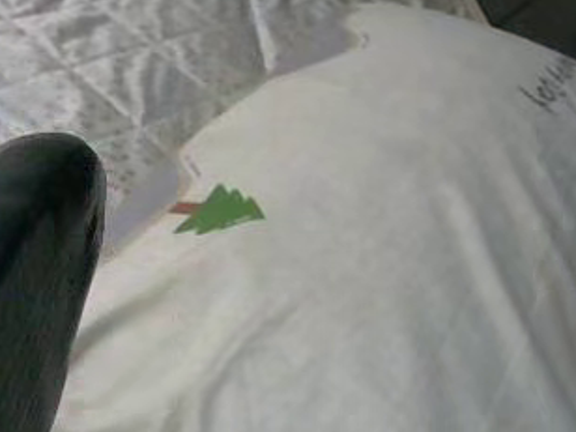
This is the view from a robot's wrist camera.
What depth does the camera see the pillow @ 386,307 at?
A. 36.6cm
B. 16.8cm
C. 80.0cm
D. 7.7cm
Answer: A.
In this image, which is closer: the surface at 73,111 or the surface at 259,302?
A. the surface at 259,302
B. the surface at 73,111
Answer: A.
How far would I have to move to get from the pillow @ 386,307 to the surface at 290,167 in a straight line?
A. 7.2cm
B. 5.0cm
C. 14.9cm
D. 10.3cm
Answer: D.
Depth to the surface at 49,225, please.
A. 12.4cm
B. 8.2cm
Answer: B.
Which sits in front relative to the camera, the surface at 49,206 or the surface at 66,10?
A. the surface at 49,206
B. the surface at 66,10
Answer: A.
